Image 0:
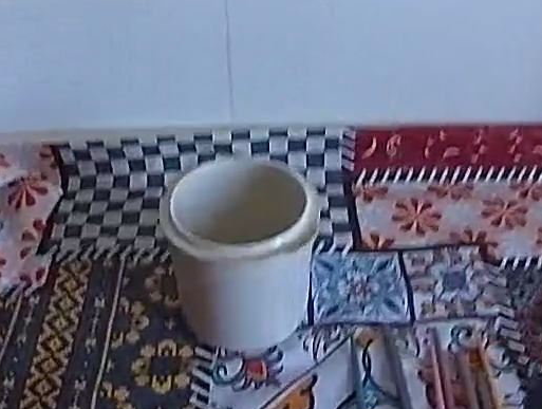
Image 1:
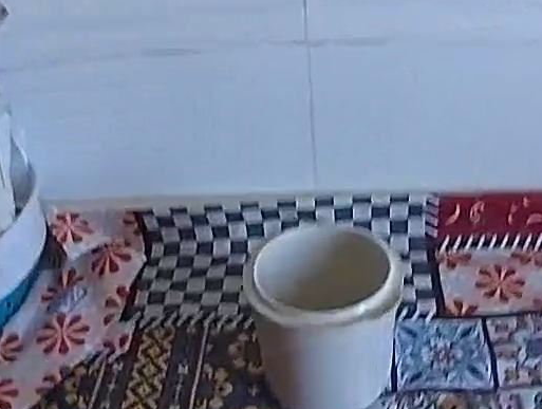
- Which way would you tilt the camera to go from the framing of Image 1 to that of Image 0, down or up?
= down
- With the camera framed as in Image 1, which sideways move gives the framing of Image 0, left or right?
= right
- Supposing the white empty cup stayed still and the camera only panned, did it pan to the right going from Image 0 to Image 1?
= no
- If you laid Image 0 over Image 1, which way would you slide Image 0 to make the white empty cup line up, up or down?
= down
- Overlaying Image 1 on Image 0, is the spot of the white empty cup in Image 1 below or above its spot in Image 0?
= below
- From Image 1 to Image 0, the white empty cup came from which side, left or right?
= right
